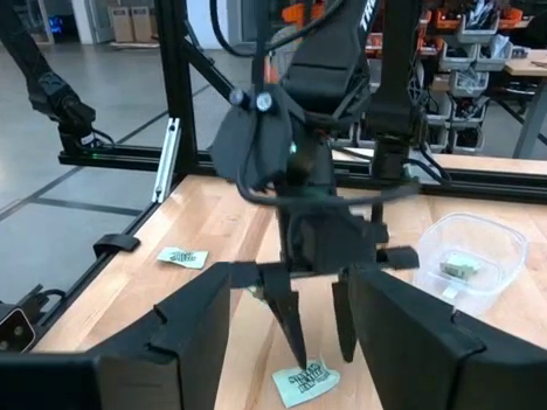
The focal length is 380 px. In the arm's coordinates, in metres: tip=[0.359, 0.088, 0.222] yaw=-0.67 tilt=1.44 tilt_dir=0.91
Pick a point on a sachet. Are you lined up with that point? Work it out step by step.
Sachet: at (305, 382)
Going straight down, the gripper lands: below the image
Error right in the image ~ 0.027 m
Error up in the image ~ 0.135 m
Image right, in the arm's axes = (cos(yaw), sin(yaw)) = (cos(-0.67), sin(-0.67)) = (0.784, -0.621)
Image up, in the arm's axes = (-sin(yaw), cos(yaw)) = (0.621, 0.784)
Move = error right * image right + error up * image up = 0.027 * (0.784, -0.621) + 0.135 * (0.621, 0.784) = (0.105, 0.089) m
New position = tip + move = (0.359, 0.088) + (0.105, 0.089) = (0.464, 0.177) m
Distance to move = sqrt(0.105**2 + 0.089**2) = 0.138 m
Lined up (within 0.02 m)? 0.138 >= 0.02, so no
